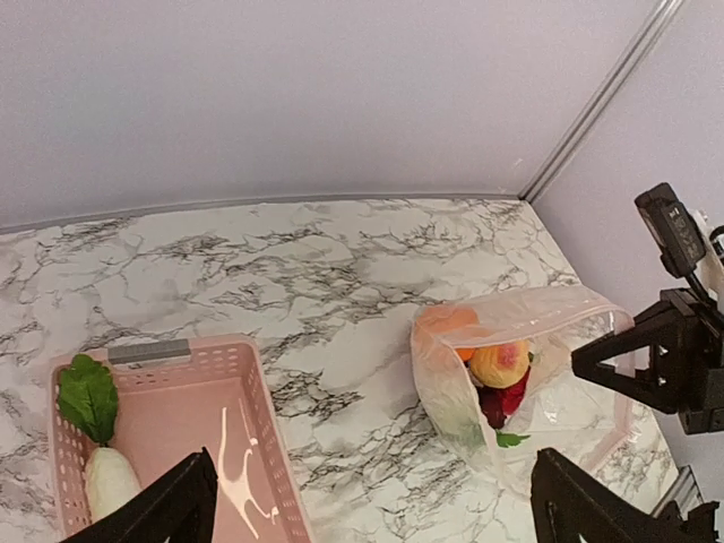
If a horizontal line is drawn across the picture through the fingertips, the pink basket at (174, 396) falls above it.
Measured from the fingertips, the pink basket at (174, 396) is 34.9cm away.
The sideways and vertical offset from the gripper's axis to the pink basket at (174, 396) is 21.0cm to the left and 17.8cm down.
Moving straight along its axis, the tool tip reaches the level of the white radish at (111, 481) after 9.1cm.
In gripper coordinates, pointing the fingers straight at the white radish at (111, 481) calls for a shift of 22.8cm to the left and 17.9cm down.
